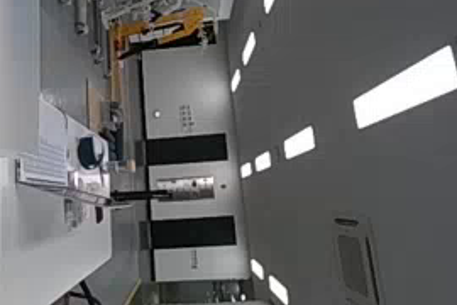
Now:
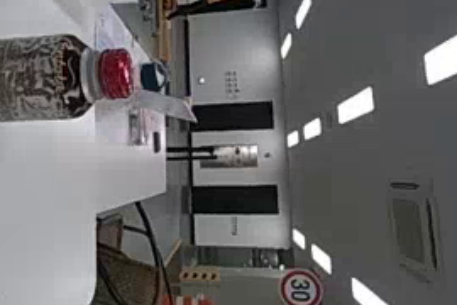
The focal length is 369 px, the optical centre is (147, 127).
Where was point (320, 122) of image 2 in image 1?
[270, 156]
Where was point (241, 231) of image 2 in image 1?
[201, 264]
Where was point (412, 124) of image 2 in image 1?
[348, 164]
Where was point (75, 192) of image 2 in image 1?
out of view
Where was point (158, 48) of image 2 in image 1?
[110, 88]
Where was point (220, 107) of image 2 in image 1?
[176, 140]
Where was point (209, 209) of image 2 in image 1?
[168, 243]
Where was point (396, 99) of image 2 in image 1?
[334, 139]
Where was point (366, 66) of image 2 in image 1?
[306, 107]
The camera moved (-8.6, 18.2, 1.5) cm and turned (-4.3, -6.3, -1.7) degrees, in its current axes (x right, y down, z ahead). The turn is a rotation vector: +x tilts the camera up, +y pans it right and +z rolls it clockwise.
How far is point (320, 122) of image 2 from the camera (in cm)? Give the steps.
Match in image 1: (270, 156)
Lens distortion: small
With the camera's turn undone = (270, 156) rotated by (4.3, 6.3, 1.7) degrees = (316, 133)
Parallax in y = 133 - 122 = 11 px
Pixels from centre = 133 - 127 = 6 px
Depth = (focal length · move down - pixels from centre · move ahead) / parallax = (369 · 18.2 - 6 · 1.5) / 11 = (6715.8 - 9) / 11 = 6706.8 / 11 = 609.7 cm
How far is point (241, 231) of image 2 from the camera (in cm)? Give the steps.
Match in image 1: (201, 264)
Lens distortion: small
With the camera's turn undone = (201, 264) rotated by (4.3, 6.3, 1.7) degrees = (238, 238)
Parallax in y = 238 - 231 = 7 px, too small to triangulate
Estimated depth ≈ 918.9 cm
